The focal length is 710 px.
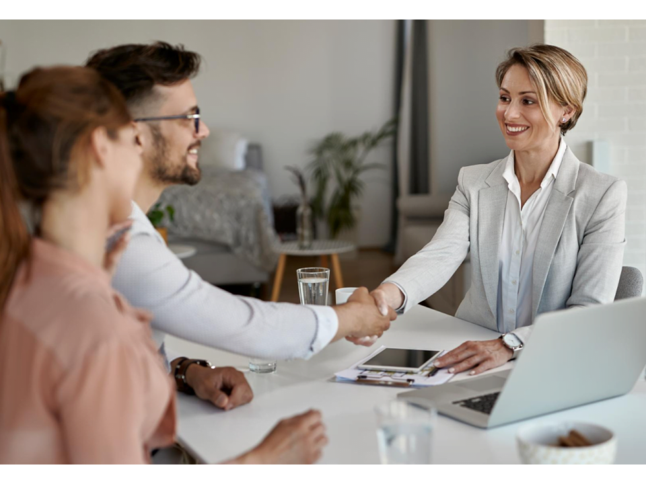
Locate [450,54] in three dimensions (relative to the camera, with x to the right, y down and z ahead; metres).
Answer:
(0.92, -1.36, 5.14)

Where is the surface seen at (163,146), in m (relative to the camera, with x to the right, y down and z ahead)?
(-0.31, -0.19, 1.40)

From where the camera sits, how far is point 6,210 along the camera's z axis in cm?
82

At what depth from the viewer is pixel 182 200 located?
17.3 feet

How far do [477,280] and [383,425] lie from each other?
1.17 m

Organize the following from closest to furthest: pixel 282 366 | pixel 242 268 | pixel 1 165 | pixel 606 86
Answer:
pixel 1 165 → pixel 282 366 → pixel 606 86 → pixel 242 268

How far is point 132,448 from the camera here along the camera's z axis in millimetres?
802

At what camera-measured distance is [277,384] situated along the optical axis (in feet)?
4.40

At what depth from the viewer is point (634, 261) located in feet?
12.0

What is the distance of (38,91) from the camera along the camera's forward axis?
0.84 meters

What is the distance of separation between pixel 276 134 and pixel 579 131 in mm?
4395

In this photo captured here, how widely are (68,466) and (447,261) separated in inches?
52.5

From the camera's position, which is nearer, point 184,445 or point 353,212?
point 184,445

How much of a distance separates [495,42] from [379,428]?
445 cm

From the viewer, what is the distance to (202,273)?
5191mm

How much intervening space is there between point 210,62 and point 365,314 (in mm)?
6543

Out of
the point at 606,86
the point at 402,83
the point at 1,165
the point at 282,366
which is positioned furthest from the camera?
the point at 402,83

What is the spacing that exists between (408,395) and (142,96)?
0.75 metres

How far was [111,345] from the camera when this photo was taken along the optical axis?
30.5 inches

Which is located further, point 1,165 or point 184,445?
point 184,445

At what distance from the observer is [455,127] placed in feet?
17.3

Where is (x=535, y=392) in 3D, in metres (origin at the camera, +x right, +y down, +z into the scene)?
(0.32, 0.23, 1.07)

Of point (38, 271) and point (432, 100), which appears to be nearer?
point (38, 271)
